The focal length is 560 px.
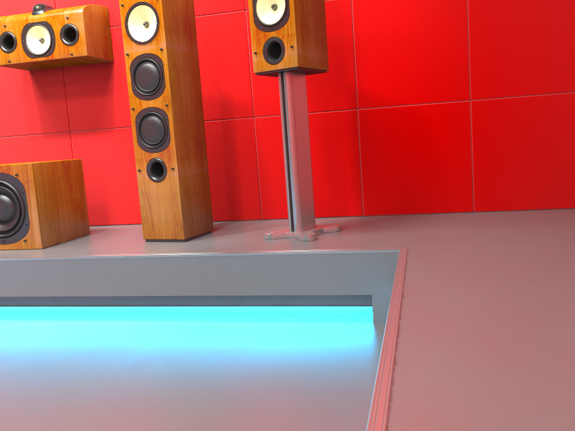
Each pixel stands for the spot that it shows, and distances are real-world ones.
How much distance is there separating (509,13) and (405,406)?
208 cm

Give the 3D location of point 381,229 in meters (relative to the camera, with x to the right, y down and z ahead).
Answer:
(0.38, 0.06, 2.23)

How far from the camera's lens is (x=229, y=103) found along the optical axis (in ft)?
8.85

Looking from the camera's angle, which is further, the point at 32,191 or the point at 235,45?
the point at 235,45

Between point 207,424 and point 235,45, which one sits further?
point 235,45

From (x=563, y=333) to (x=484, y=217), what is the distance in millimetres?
1406

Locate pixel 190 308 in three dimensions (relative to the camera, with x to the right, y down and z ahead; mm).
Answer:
(-381, 365, 2213)

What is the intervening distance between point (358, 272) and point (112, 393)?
84 cm

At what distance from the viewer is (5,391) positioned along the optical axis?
5.11 feet

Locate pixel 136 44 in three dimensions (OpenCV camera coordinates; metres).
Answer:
(-0.60, -0.68, 2.21)

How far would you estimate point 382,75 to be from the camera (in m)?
2.51

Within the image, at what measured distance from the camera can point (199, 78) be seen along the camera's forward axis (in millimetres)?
2372

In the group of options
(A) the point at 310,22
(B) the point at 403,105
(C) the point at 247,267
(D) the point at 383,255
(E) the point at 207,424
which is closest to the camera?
(E) the point at 207,424

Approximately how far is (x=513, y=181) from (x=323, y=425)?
5.37 feet

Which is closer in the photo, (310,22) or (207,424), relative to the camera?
(207,424)

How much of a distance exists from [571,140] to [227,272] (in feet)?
5.17

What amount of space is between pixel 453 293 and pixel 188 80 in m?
1.47

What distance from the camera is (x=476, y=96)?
243 centimetres

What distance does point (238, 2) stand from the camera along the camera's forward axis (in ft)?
8.58

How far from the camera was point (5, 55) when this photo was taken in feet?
8.80

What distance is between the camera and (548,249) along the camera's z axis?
167 cm

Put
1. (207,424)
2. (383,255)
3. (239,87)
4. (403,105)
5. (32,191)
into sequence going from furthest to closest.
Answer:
1. (239,87)
2. (403,105)
3. (32,191)
4. (383,255)
5. (207,424)

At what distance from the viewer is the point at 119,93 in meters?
2.82
